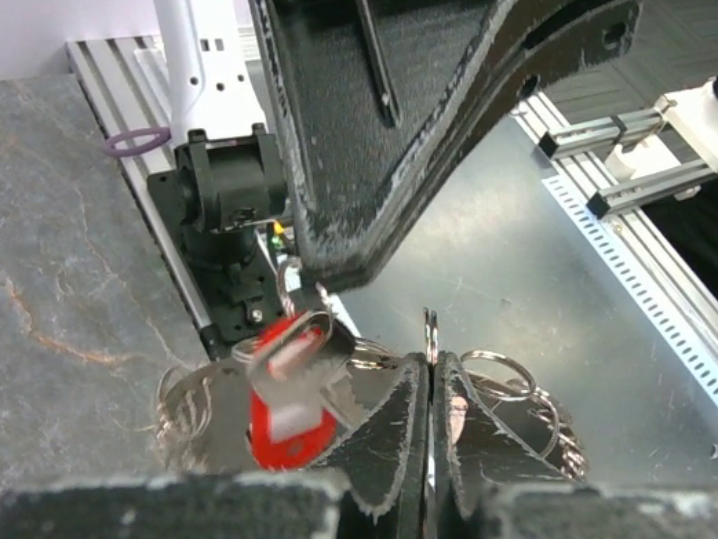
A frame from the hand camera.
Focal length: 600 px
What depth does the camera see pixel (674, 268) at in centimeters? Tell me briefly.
Estimated at 73.0 cm.
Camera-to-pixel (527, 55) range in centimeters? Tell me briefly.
14.7 cm, roughly.
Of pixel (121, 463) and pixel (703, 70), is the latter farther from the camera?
Yes
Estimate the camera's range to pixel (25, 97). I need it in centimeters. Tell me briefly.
Roughly 64.9 cm.
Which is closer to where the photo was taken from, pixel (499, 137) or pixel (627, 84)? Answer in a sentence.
It's pixel (499, 137).
